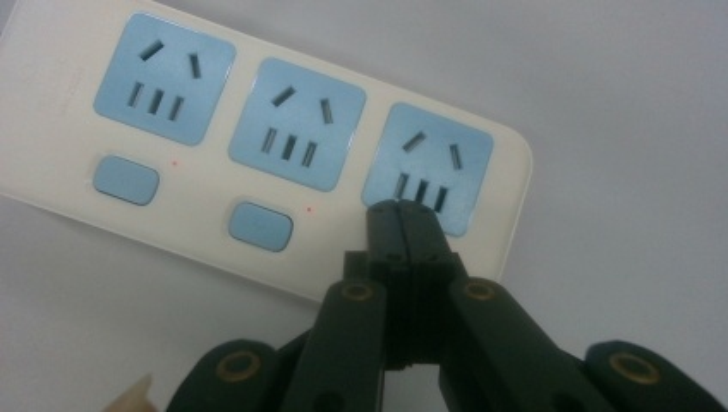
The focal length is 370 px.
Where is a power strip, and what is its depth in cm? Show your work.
Position in the image: (193, 138)
Endpoints: (214, 264), (287, 50)
Apparent size = sqrt((287 - 214)^2 + (264 - 50)^2) = 226 px
True size: about 6.8 cm
Depth = focal length * true size / apparent size = 370 * 6.8 / 226 = 11.1 cm
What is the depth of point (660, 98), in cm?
15.3
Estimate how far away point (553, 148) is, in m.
0.15
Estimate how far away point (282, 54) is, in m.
0.12
